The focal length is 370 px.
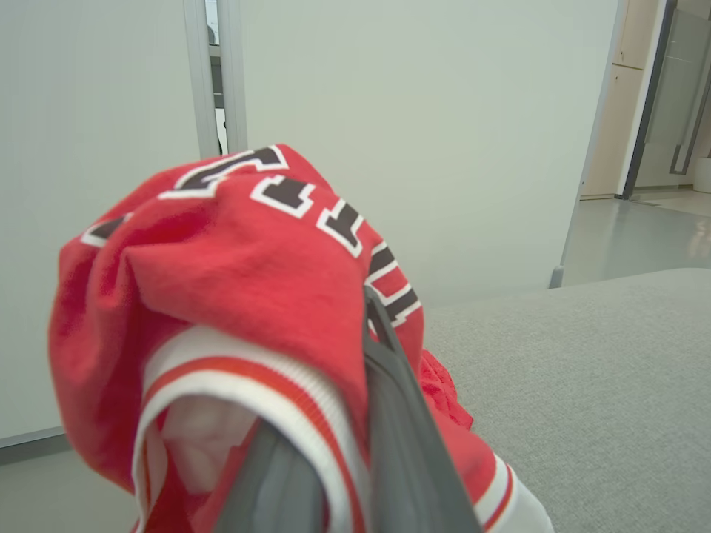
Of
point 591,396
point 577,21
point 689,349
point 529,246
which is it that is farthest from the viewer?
point 529,246

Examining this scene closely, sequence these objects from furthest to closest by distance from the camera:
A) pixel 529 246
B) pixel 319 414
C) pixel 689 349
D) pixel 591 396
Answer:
pixel 529 246, pixel 689 349, pixel 591 396, pixel 319 414

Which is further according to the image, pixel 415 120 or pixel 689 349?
pixel 415 120

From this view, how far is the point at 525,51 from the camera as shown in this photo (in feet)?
2.694

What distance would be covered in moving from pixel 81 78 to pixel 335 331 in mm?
679

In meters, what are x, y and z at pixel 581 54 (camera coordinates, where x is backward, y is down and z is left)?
(-0.887, -0.515, -0.548)

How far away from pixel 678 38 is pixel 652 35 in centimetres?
28.4

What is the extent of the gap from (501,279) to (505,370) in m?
0.691

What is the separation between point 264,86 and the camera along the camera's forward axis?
0.634 metres

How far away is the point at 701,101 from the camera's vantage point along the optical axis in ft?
11.039

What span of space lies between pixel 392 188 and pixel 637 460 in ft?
2.036

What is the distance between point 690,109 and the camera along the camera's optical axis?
10.954ft

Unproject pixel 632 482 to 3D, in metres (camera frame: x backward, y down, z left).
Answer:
(-0.289, 0.171, -0.219)

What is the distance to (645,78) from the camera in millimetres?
3023

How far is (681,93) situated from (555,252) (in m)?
3.449

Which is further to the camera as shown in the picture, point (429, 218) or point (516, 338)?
point (429, 218)

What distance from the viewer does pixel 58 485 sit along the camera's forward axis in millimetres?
611

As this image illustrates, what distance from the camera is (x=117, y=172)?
580mm

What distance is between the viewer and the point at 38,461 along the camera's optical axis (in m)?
0.651

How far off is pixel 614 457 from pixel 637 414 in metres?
0.072

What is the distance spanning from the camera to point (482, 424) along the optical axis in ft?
1.111

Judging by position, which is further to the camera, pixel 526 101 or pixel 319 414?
pixel 526 101

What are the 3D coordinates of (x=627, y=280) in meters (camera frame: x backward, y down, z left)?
(-0.675, 0.026, -0.493)
